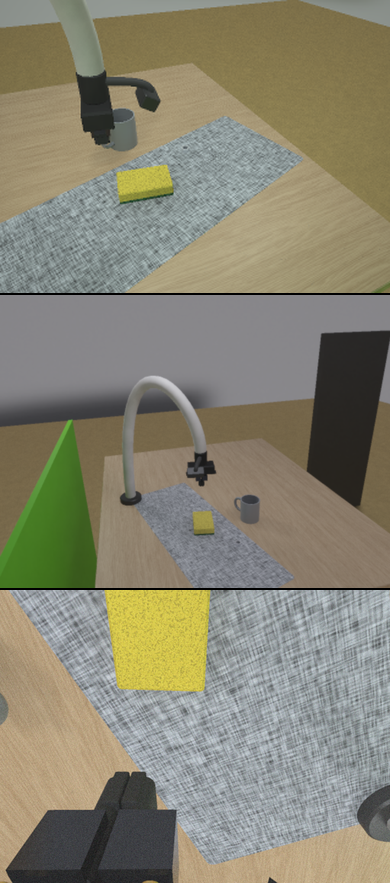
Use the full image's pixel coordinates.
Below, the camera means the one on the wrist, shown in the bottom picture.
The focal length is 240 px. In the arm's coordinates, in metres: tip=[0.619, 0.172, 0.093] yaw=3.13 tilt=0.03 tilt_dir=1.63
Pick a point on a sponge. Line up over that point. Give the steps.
Sponge: at (159, 638)
Spot straight below the gripper: (163, 693)
Gap right in the picture ≈ 0.003 m
Gap up in the picture ≈ 0.052 m
Picture right, in the arm's axes = (cos(yaw), sin(yaw)) = (cos(3.13), sin(3.13)) = (-1.000, 0.012)
Picture up, in the arm's axes = (-sin(yaw), cos(yaw)) = (-0.012, -1.000)
Move = gap right × picture right + gap up × picture up = 0.003 × (-1.000, 0.012) + 0.052 × (-0.012, -1.000) = (-0.004, -0.052) m
New position = tip + move = (0.619, 0.172) + (-0.004, -0.052) = (0.615, 0.120) m
Length of the move = √((-0.004)² + (-0.052)²) = 0.052 m
Lined up before moving (within 0.02 m)? 0.052 ≥ 0.02, so no
